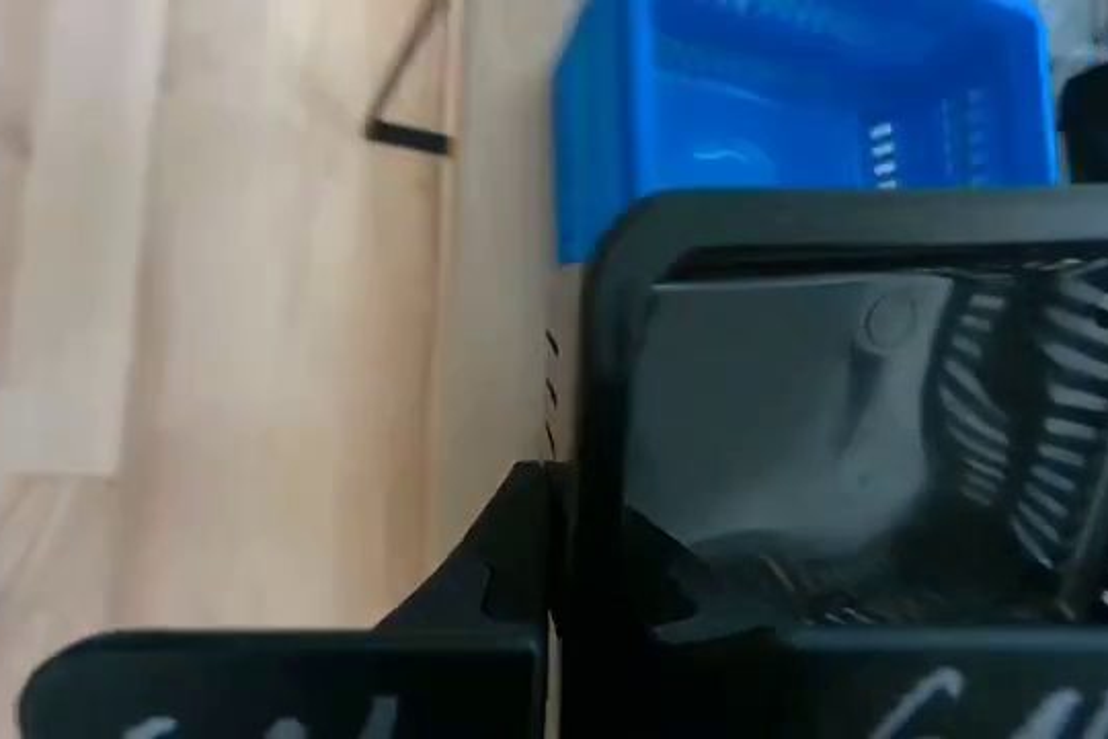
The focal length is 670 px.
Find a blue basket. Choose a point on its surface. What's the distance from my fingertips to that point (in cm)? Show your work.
Where the fingertips would meet: at (555, 487), depth ≈ 10.9 cm
Blue basket: at (727, 93), depth ≈ 23.3 cm
Ahead = object depth - fingertip depth = 23.3 - 10.9 = 12.4 cm
Right of the fingertips ≈ 7.3 cm
Down from the fingertips ≈ -11.7 cm
Straight-line distance = √(ahead² + right² + down²) = √(12.4² + 7.3² + (-11.7)²) = 18.5 cm
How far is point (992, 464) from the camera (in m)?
0.13
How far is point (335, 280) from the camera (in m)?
0.33
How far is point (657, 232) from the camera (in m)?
0.07
